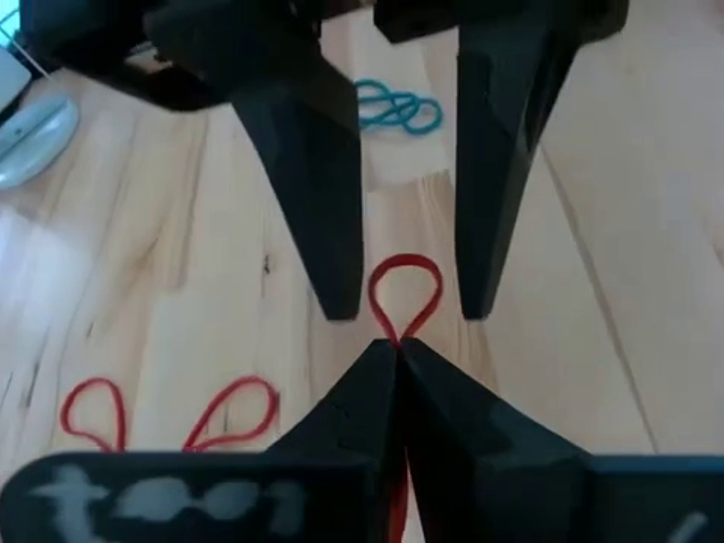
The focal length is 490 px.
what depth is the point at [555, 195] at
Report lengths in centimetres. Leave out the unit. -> 21.7
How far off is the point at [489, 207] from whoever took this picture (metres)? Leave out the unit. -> 0.097
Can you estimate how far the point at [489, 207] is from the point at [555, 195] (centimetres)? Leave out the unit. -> 13.7
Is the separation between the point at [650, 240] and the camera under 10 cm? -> no
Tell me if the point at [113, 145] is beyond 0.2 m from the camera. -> yes
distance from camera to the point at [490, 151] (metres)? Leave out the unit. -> 0.095
